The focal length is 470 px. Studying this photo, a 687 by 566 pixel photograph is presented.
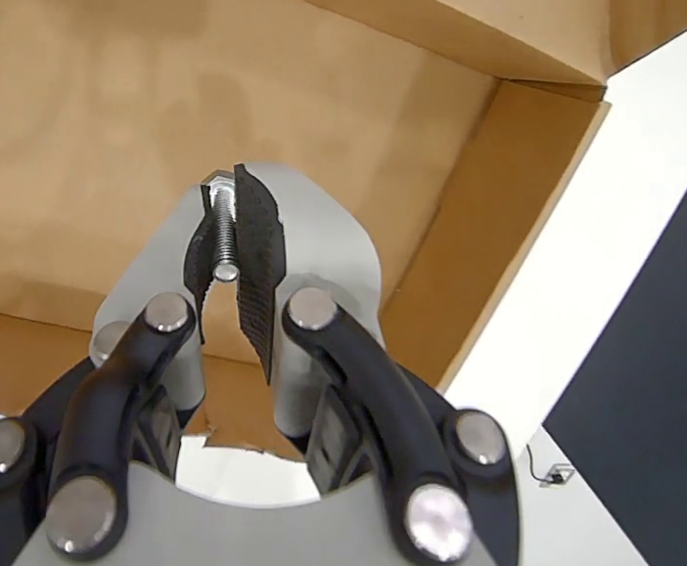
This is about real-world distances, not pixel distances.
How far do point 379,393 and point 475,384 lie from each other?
303mm

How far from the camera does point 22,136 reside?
19.0 centimetres

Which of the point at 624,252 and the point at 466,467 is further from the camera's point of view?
the point at 624,252

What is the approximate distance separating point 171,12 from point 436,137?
5.69 inches

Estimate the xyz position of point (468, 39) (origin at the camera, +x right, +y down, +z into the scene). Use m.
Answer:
(0.049, -0.096, 0.182)

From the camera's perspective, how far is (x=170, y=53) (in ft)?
0.618

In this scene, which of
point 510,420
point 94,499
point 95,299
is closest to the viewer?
point 94,499

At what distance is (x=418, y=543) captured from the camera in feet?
0.202

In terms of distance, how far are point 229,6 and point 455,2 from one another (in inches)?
3.87

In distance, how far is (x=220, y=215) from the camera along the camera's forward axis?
121 mm

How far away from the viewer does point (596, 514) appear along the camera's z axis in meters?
2.178

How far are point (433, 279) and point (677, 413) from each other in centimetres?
83.4

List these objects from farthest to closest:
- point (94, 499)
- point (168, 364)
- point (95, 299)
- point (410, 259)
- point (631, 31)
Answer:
point (410, 259) → point (95, 299) → point (631, 31) → point (168, 364) → point (94, 499)

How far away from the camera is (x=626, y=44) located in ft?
0.575

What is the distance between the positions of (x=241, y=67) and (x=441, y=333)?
0.534 ft

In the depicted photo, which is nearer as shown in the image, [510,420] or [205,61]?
[205,61]

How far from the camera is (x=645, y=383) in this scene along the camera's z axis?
94.5 centimetres

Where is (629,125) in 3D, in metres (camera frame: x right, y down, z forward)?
(0.162, -0.088, 0.277)

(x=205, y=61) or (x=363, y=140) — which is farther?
(x=363, y=140)

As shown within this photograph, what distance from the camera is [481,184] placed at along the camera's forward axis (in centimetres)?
24.1

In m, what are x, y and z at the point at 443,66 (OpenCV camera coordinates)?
(0.048, -0.105, 0.226)

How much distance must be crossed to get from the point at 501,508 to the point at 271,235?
65mm

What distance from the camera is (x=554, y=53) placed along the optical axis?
0.556ft
